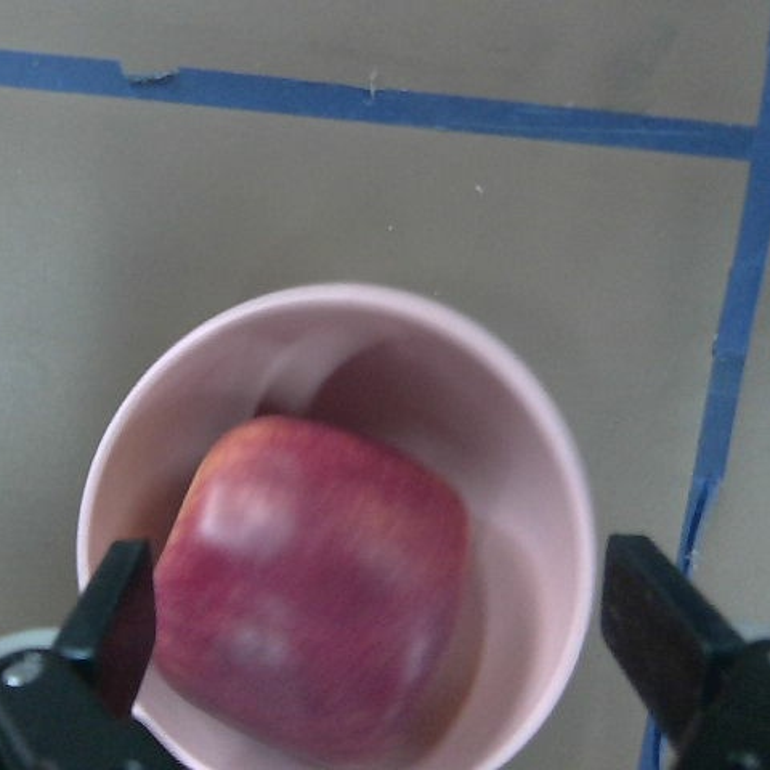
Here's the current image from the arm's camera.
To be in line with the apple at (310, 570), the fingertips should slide 1.4 cm to the left.
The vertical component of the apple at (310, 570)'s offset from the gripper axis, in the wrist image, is 0.5 cm down.
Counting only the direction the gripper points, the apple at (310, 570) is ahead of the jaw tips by 0.8 cm.
